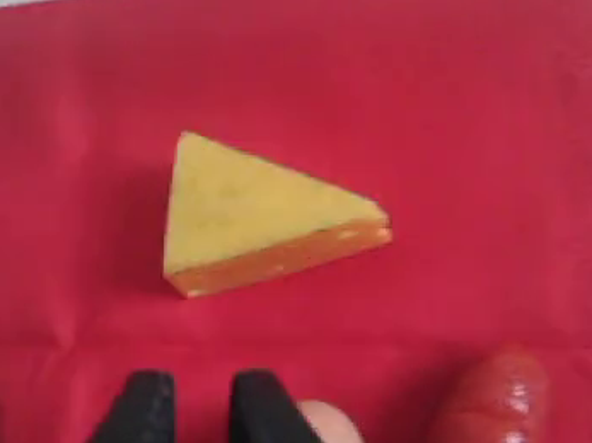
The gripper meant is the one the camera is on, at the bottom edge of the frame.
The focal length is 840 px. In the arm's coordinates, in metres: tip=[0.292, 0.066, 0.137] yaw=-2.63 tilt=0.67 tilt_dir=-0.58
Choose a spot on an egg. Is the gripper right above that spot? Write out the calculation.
Egg: at (348, 438)
Going straight down, the gripper lands at: (362, 416)
Offset right in the picture ≈ -0.001 m
Offset up in the picture ≈ -0.005 m
Picture right, in the arm's axes = (cos(yaw), sin(yaw)) = (cos(-2.63), sin(-2.63)) = (-0.872, -0.490)
Picture up, in the arm's axes = (-sin(yaw), cos(yaw)) = (0.490, -0.872)
Move = offset right × picture right + offset up × picture up = -0.001 × (-0.872, -0.490) + (-0.005) × (0.490, -0.872) = (-0.002, 0.005) m
New position = tip + move = (0.292, 0.066) + (-0.002, 0.005) = (0.290, 0.071) m
Length of the move = √((-0.002)² + 0.005²) = 0.005 m
Lined up (within 0.02 m)? 0.005 < 0.02, so yes
